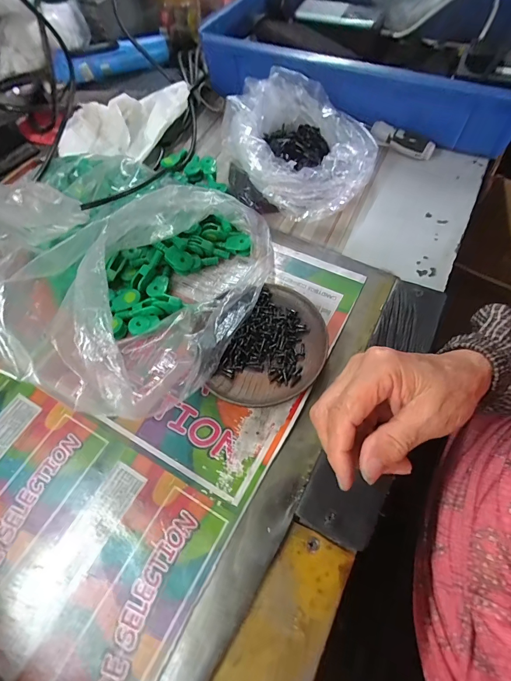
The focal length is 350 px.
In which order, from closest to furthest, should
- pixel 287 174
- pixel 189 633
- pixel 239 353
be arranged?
pixel 189 633, pixel 239 353, pixel 287 174

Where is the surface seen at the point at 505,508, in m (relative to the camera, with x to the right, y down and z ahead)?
(0.176, 0.118, 0.247)

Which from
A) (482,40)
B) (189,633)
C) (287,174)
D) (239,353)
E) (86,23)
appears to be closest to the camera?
(189,633)

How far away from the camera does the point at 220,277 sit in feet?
1.172

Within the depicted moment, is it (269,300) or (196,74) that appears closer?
(269,300)

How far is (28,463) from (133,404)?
4.50 inches

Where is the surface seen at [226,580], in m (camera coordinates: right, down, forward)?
(-0.019, 0.154, 0.225)

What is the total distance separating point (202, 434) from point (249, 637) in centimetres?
13.0

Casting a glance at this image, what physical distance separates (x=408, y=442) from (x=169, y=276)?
261mm

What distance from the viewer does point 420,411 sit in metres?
0.207

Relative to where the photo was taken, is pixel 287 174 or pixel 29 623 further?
pixel 287 174

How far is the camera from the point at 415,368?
0.215 m

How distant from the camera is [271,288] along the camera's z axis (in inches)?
12.84

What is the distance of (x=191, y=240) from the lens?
0.358m

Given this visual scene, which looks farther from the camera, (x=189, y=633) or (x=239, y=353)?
(x=239, y=353)

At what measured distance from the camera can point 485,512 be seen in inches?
10.95

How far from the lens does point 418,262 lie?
13.88 inches

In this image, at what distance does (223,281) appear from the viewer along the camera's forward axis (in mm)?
355

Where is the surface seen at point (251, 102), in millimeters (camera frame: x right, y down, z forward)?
(-4, -279, 412)

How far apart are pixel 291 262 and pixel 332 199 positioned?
84mm

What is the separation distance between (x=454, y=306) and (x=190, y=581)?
586 millimetres

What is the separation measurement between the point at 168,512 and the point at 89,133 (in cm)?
49.9

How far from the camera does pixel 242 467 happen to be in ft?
0.858
